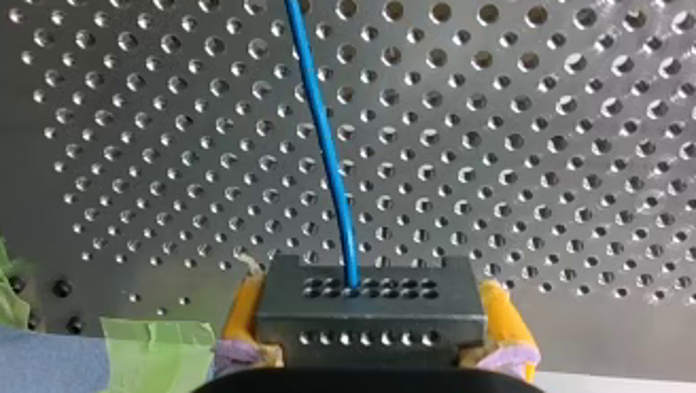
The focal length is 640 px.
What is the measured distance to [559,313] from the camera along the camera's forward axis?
1.179 feet

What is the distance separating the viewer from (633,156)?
0.299 m

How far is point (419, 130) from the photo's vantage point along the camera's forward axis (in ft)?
0.998

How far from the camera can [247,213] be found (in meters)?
0.343

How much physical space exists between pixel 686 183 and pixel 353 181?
0.529 feet

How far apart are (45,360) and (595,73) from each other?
16.74 inches

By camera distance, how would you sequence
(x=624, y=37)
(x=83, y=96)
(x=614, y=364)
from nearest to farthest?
(x=624, y=37), (x=83, y=96), (x=614, y=364)

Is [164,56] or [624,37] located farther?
[164,56]

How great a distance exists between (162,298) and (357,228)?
5.22 inches

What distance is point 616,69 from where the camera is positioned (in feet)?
0.916

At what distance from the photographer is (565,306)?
0.356 m

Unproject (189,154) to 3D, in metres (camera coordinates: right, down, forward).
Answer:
(-0.081, -0.022, 0.329)

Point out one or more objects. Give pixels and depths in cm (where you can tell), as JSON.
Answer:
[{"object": "blue cable", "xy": [319, 111]}, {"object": "perforated table", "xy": [601, 143], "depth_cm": 30.2}, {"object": "dark connector", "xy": [366, 300]}]

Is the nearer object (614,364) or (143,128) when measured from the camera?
(143,128)

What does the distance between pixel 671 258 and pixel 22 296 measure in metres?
0.375

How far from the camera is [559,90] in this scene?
0.285 m

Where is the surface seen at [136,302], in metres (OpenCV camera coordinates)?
(-0.128, 0.064, 0.390)

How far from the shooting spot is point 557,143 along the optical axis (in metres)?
0.303
